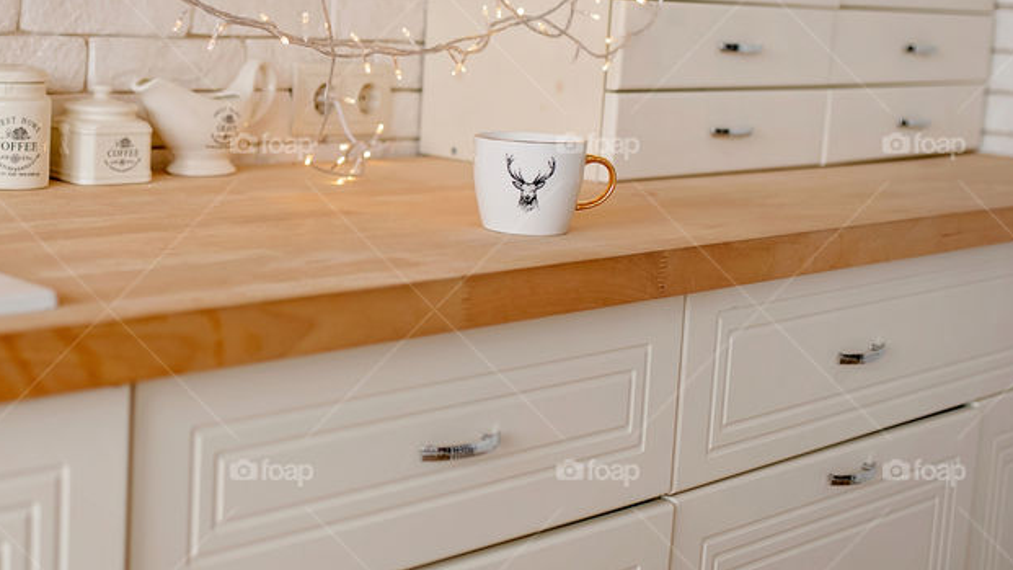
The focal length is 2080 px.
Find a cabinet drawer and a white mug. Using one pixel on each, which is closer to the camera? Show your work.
Cabinet drawer: pixel (367, 467), depth ≈ 168.9 cm
White mug: pixel (532, 180), depth ≈ 189.1 cm
Comparison: 168.9 < 189.1
Closer: cabinet drawer
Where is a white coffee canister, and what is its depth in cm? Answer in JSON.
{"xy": [2, 129], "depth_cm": 202.8}
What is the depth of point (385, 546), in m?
1.709
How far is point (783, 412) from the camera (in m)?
2.039
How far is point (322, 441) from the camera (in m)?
1.659
